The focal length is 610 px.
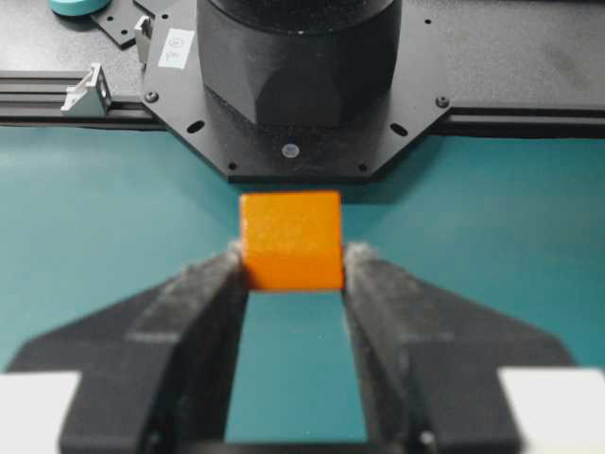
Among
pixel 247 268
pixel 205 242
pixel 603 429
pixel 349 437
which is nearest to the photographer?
pixel 603 429

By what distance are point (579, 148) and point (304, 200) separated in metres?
0.291

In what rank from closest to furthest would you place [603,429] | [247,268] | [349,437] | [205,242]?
[603,429] < [247,268] < [349,437] < [205,242]

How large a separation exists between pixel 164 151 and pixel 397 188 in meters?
0.141

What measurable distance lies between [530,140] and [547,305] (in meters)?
0.113

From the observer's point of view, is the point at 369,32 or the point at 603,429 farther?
the point at 369,32

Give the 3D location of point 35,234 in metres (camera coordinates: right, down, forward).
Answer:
(-0.146, -0.001, 0.340)

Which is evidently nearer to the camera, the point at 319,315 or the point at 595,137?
the point at 319,315

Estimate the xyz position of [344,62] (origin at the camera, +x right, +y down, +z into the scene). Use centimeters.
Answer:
(2.3, -8.8, 31.3)

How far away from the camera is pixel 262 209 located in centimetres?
15.5

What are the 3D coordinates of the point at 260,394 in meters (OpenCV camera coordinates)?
(-0.019, 0.077, 0.298)

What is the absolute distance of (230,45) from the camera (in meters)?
0.315

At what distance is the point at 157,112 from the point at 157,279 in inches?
3.92

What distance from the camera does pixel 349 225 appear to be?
349 mm

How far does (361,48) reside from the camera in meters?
0.312

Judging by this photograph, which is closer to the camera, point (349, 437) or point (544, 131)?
point (349, 437)

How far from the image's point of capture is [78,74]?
38.3 cm

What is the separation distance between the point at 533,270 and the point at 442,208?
6.1 cm

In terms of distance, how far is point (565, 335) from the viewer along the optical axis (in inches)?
12.59

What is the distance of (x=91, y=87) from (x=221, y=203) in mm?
100

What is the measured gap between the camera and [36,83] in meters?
0.381

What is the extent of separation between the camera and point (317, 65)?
0.310m

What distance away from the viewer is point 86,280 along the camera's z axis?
0.326m
